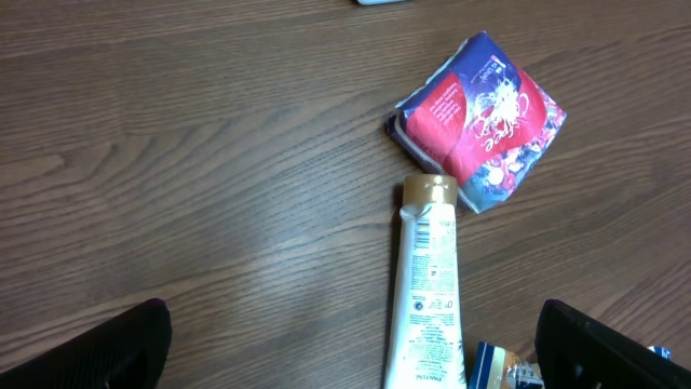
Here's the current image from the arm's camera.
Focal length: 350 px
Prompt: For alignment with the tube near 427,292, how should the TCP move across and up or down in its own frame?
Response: Right 6.8 cm, then down 13.2 cm

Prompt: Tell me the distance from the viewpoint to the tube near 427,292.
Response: 29.7 cm

